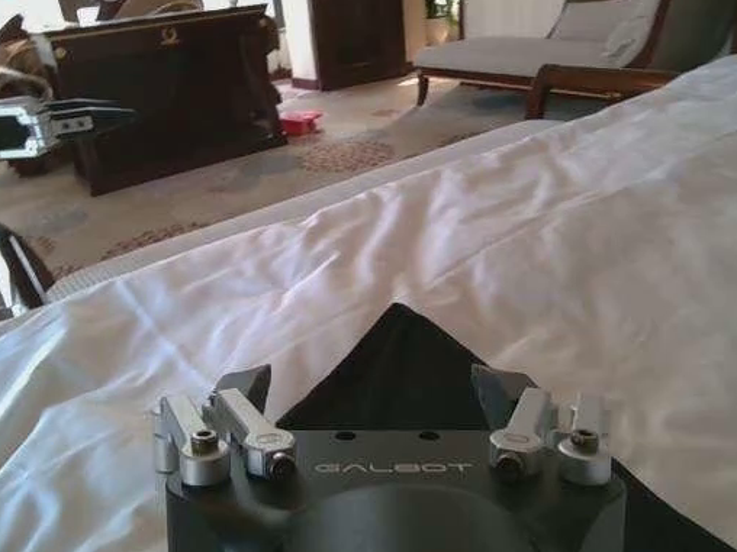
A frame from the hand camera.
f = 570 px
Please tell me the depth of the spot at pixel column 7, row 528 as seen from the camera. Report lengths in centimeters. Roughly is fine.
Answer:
34 centimeters
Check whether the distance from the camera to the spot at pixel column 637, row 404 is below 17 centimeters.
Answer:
no
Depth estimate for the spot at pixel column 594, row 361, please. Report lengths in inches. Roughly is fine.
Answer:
17 inches
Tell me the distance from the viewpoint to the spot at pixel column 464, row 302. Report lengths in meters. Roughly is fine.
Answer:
0.51 meters
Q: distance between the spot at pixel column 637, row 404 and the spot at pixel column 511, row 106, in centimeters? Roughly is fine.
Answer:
365 centimeters
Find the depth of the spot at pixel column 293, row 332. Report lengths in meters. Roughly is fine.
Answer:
0.49 meters
